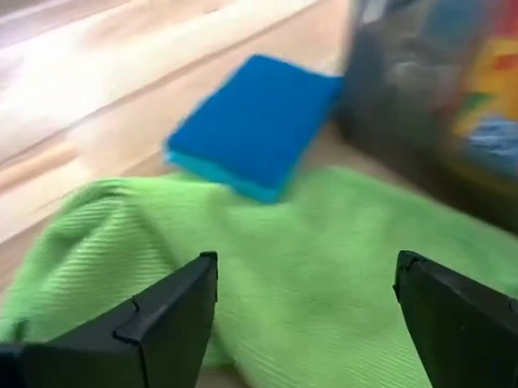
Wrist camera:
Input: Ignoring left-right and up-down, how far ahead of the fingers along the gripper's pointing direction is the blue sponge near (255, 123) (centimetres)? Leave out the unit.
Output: 10.3
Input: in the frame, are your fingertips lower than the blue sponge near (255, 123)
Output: yes
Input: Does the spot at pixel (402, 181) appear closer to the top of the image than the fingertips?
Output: yes
